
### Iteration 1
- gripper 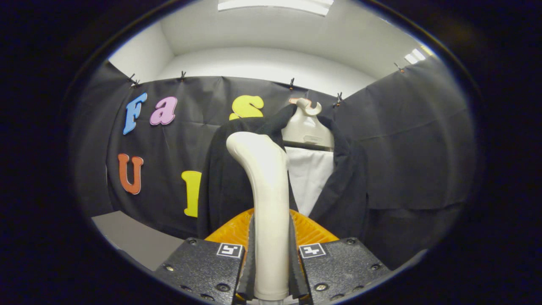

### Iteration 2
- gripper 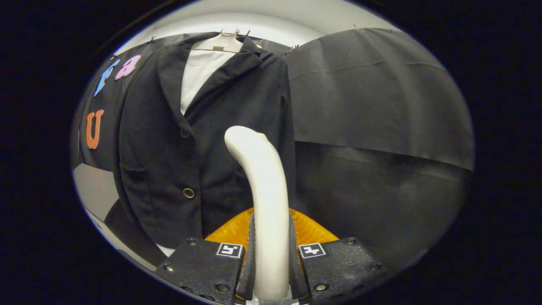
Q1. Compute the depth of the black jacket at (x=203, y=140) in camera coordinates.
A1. 215 millimeters

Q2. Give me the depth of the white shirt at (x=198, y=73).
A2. 198 millimeters

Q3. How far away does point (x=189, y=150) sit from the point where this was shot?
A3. 201 millimeters

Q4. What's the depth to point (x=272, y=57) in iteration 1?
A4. 937 millimeters

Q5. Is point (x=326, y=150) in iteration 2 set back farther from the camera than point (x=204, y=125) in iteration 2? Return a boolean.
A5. true

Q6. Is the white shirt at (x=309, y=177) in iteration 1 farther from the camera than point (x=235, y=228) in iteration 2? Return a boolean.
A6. true

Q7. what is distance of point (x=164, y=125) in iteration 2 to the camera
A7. 173 millimeters

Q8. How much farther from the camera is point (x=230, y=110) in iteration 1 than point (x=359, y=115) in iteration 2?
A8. 328 millimeters

